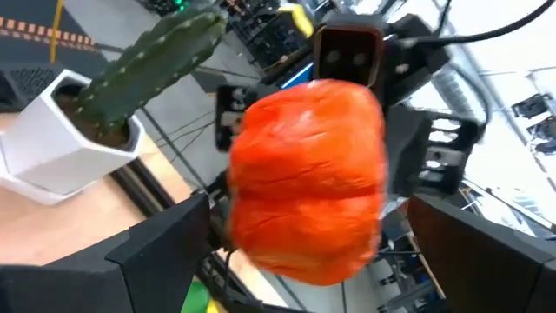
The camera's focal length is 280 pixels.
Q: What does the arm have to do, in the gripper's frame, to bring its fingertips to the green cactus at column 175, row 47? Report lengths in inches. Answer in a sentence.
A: For the jaws to reach the green cactus, they need to travel 5.1 inches to the left, 2.6 inches up and 9.5 inches forward.
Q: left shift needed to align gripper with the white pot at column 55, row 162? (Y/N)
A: Y
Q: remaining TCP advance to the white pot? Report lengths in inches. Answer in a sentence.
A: Projected onto the approach axis, the distance from the fingertips to the white pot comes to 8.8 inches.
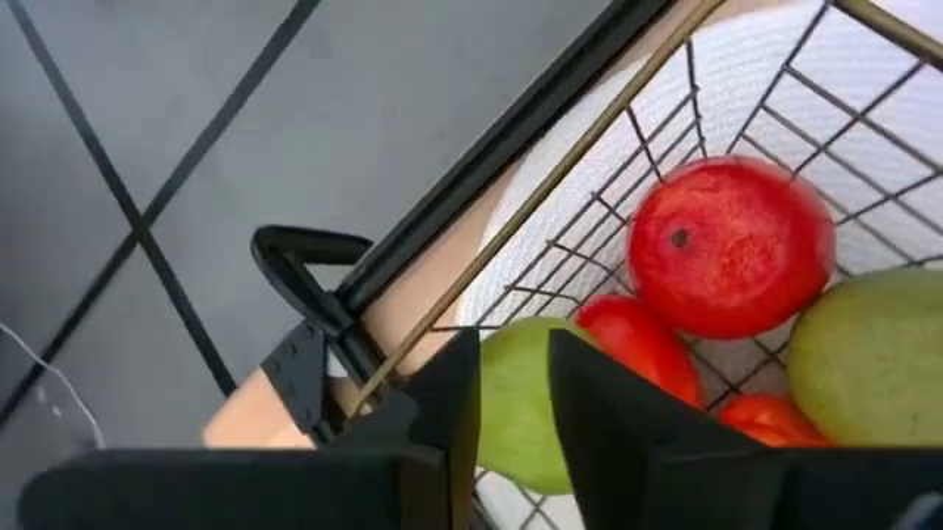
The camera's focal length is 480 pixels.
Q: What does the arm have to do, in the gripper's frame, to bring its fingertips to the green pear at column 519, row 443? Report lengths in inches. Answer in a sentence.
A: For the jaws to reach the green pear at column 519, row 443, they need to travel 0.2 inches to the right, 2.4 inches down and 1.7 inches forward.
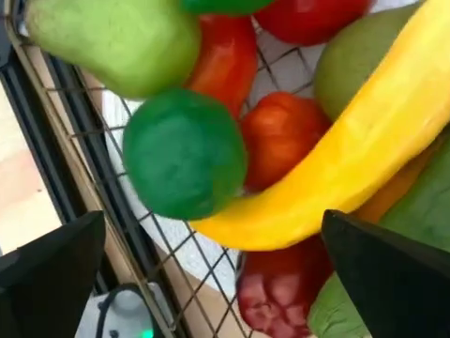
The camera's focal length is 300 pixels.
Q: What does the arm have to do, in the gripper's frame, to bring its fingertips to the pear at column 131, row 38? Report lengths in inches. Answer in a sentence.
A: For the jaws to reach the pear at column 131, row 38, they need to travel 1.4 inches to the left, 2.6 inches up and 2.3 inches forward.
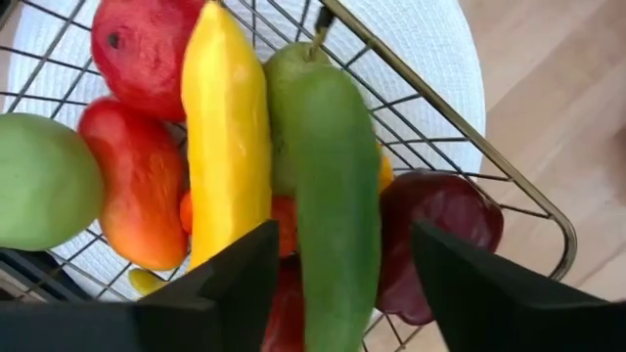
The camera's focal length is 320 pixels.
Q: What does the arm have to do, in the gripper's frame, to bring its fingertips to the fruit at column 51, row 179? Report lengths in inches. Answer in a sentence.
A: For the jaws to reach the fruit at column 51, row 179, they need to travel 5.4 inches to the left, 0.1 inches up and 1.7 inches forward.
